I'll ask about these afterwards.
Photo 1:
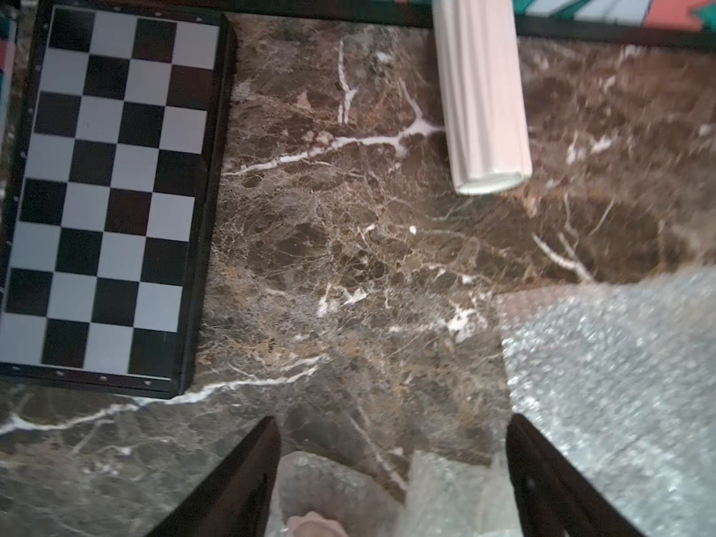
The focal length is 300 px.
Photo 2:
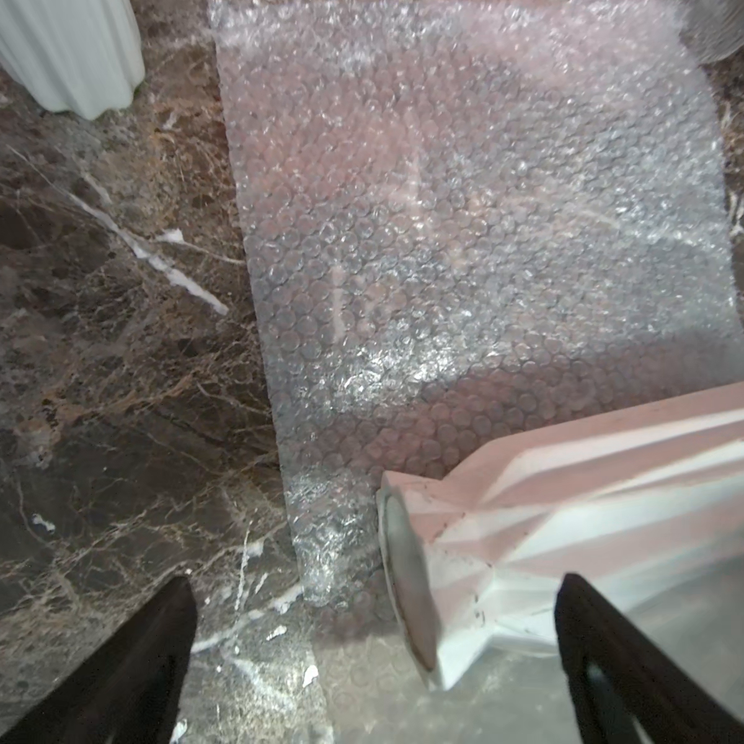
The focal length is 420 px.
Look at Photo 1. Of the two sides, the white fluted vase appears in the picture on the right.
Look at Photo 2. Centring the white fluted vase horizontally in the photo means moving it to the right.
